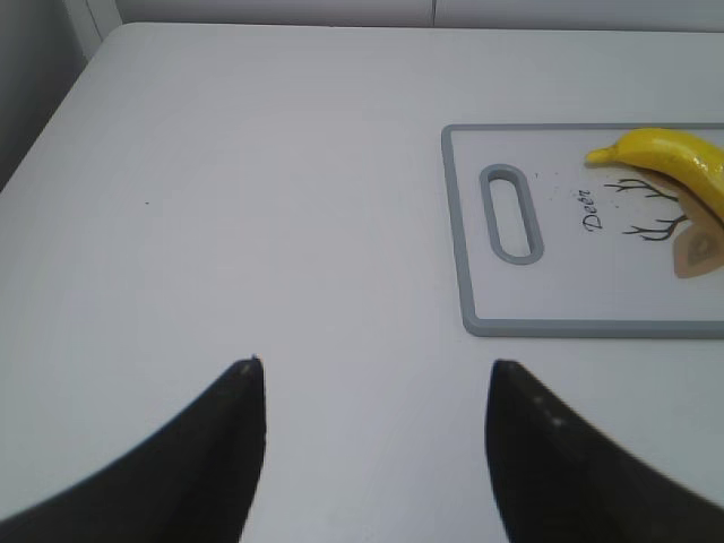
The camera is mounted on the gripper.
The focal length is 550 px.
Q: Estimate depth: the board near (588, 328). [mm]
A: It's roughly 383 mm from the lens.
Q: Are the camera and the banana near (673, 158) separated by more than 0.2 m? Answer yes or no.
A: Yes.
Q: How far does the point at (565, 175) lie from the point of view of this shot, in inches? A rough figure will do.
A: 19 in.
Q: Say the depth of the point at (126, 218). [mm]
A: Roughly 464 mm from the viewpoint.
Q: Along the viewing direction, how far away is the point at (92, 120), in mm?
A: Around 553 mm.
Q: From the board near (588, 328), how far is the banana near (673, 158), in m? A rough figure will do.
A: About 0.18 m apart.
